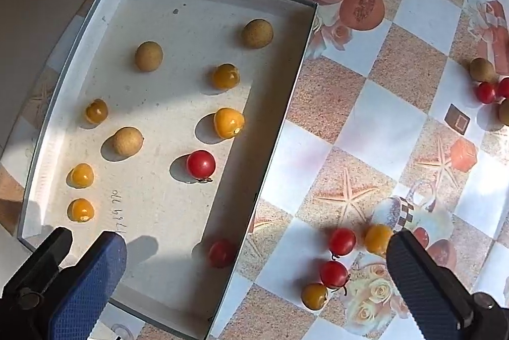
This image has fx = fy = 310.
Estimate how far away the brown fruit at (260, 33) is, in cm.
25.2
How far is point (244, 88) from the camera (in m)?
0.258
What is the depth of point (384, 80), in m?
0.249
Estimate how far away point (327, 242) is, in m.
0.239
